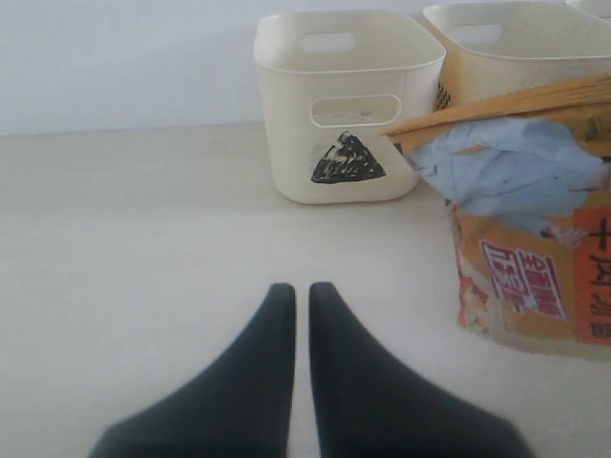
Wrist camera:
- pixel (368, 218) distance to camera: 470 mm
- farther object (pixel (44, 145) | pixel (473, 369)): pixel (44, 145)
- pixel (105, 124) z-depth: 681 mm
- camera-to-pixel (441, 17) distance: 602 mm
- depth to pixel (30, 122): 671 mm
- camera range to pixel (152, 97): 663 mm
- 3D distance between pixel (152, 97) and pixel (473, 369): 541 mm
